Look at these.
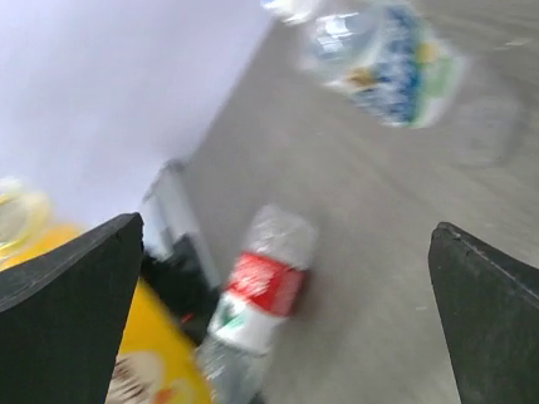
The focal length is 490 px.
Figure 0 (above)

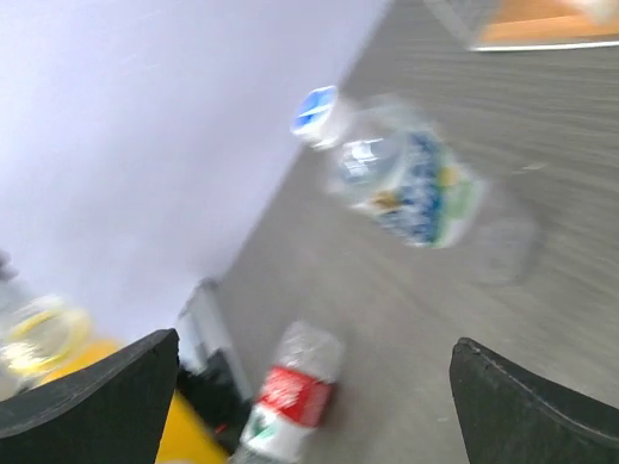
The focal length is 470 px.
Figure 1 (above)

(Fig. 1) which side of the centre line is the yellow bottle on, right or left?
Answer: left
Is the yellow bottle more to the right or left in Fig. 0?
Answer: left
